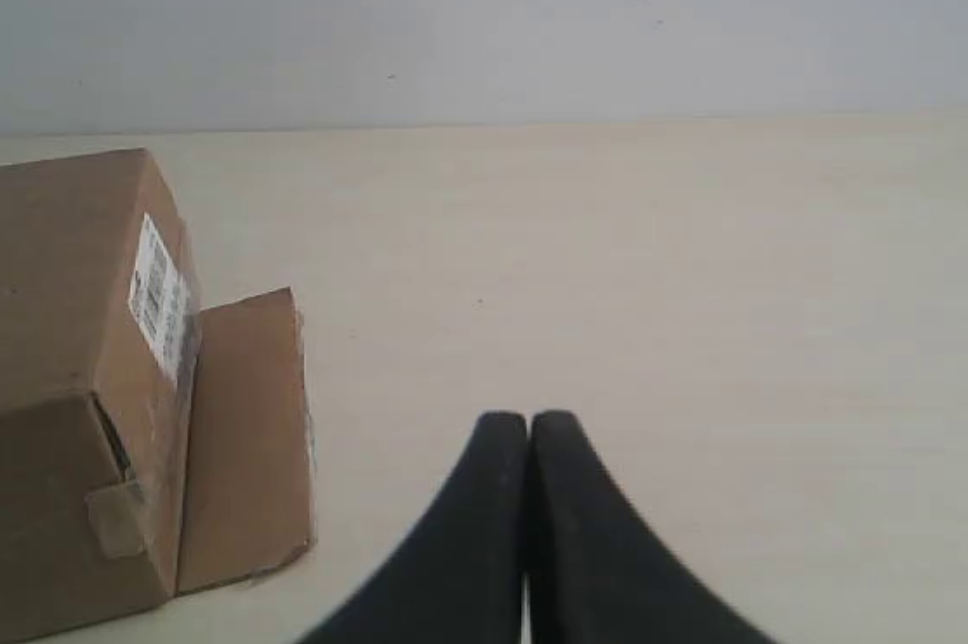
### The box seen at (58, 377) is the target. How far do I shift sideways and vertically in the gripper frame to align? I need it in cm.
The sideways and vertical offset from the gripper's axis to the box seen at (58, 377) is 14.4cm left and 6.4cm down.

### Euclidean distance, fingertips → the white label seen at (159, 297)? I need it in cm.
The white label seen at (159, 297) is 28.4cm away.

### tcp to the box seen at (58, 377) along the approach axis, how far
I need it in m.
That'd be 0.140m.

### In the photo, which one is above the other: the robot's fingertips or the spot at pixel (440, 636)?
The robot's fingertips appear above the spot at pixel (440, 636) in the photo.

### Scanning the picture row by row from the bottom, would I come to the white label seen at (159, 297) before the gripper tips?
No.

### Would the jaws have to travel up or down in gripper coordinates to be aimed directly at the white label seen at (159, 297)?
In the gripper frame, the vertical direction toward the white label seen at (159, 297) is down.

